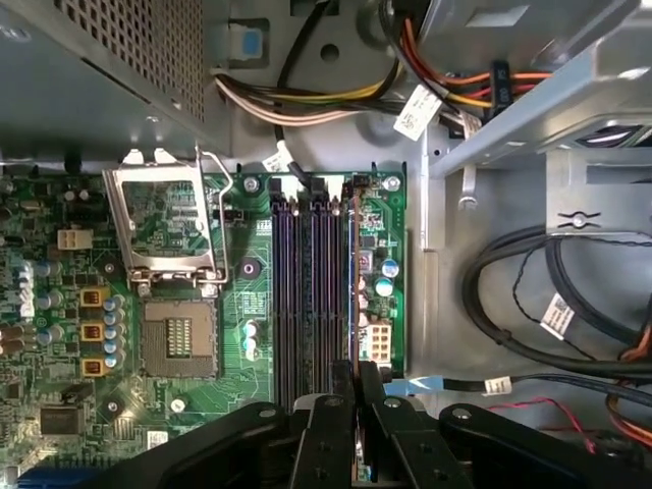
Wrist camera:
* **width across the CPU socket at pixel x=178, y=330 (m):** 0.04
